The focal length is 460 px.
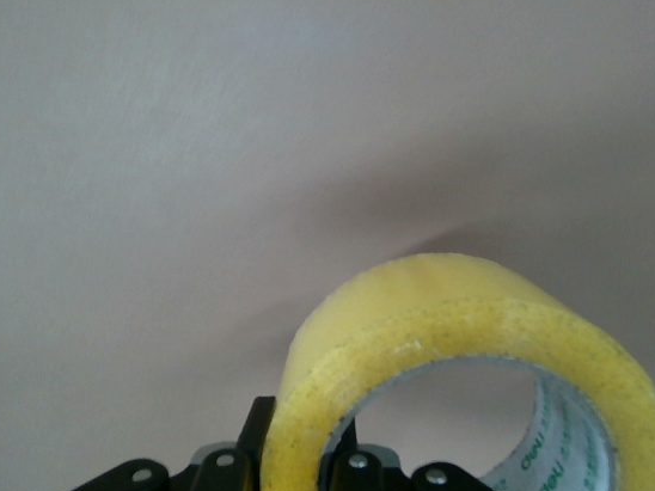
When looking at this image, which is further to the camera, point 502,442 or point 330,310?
point 502,442

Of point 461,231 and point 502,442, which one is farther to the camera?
point 502,442

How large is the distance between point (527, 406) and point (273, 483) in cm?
18.5

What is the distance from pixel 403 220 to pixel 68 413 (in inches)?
9.11

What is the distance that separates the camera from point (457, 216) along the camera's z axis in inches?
9.18

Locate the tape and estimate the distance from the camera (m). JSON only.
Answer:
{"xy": [476, 390], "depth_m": 0.254}

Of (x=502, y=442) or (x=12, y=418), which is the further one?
(x=12, y=418)

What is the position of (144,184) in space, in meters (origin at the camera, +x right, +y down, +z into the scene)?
(-0.095, -0.032, 0.242)

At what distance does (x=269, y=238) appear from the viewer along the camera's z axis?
0.244 metres

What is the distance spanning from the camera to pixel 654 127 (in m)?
0.217

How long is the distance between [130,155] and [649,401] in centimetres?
23.8

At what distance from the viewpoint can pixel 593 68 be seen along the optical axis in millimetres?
213

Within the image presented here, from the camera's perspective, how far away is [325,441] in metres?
0.118

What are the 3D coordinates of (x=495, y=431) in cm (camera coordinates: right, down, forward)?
(9.6, 10.7, 25.9)

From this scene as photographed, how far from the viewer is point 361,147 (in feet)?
0.751

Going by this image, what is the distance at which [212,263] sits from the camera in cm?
25.0

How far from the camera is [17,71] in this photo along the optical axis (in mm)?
234

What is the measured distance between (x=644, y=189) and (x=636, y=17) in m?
0.079
